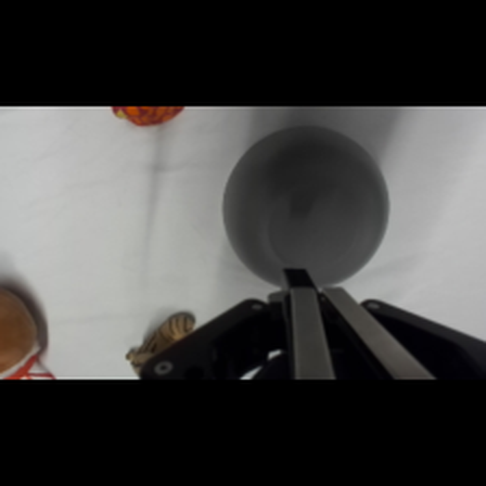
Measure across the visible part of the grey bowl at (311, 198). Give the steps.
Real span ≈ 15.0 cm
Edge pixels: (224, 206), (387, 206)
Span in pixels = 387 − 224 = 163 px
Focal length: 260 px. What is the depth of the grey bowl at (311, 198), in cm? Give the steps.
Distance from the camera = focal length × real span / span in pixels = 260 × 15.0 / 163 = 23.9 cm
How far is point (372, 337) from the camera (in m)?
0.08
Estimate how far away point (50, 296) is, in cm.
32.3
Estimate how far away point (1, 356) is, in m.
0.28
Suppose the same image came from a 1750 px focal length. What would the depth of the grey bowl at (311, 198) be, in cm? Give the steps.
Distance from the camera = focal length × real span / span in pixels = 1750 × 15.0 / 163 = 161.0 cm
